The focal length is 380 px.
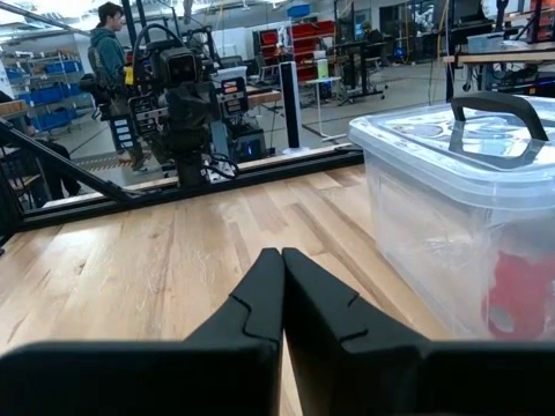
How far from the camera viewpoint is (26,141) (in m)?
0.674

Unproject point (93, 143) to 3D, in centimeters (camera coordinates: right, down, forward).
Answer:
(-213.2, -74.3, 416.6)

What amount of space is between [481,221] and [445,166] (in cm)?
4.8

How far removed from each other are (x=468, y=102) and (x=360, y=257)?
20.0 cm

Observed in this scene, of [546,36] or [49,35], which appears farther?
[49,35]

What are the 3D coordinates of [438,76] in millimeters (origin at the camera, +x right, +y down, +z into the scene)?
(1970, -1613, 4766)

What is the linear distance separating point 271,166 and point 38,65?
434.2cm

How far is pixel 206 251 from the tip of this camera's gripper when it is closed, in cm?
41.5

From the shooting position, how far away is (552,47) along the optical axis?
2766 mm

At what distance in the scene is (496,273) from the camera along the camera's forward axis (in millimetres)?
273

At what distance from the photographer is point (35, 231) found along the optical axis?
25.87 inches

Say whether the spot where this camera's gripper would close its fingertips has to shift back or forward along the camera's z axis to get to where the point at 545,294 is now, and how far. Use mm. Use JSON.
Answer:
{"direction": "forward", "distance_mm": 162}

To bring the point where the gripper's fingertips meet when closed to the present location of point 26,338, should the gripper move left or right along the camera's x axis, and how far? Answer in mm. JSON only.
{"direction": "left", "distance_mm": 267}

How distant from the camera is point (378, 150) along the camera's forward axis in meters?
0.358

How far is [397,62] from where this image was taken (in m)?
5.035

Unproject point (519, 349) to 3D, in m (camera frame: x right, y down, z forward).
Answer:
(0.023, 0.013, 0.037)

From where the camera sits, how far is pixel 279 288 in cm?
7.9

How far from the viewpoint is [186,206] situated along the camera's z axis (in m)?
0.684

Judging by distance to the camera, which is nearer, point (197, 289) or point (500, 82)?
point (197, 289)

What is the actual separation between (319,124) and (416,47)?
180.7 centimetres

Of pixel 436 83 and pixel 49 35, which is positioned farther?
pixel 436 83

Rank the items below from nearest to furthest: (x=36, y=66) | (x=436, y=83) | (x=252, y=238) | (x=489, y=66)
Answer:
(x=252, y=238) → (x=489, y=66) → (x=36, y=66) → (x=436, y=83)

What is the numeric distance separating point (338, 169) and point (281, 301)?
72.3 cm

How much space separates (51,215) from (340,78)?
4.653 m

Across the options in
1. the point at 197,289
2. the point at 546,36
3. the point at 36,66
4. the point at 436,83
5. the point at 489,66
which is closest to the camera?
the point at 197,289

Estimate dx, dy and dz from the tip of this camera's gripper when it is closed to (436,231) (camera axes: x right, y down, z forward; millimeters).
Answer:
(139, 3, 236)

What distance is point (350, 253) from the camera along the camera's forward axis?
468 mm
